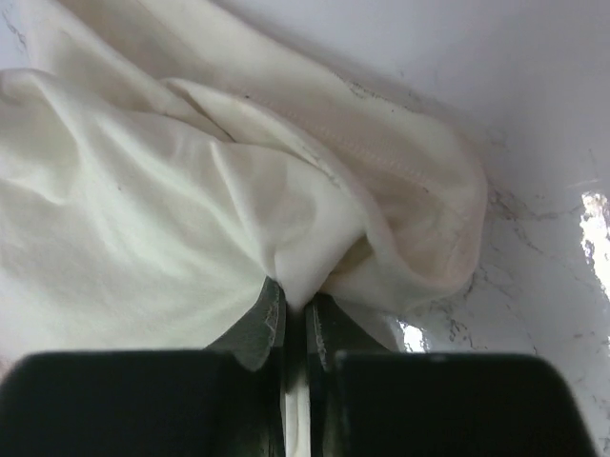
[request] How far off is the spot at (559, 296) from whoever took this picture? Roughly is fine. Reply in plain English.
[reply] The spot at (559, 296) sits about 111 mm away.
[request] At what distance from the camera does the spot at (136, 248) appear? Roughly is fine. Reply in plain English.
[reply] I'd estimate 161 mm.
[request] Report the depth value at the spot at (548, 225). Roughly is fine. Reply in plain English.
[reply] About 108 mm.
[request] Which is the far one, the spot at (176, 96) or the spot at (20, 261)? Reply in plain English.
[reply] Farther: the spot at (20, 261)
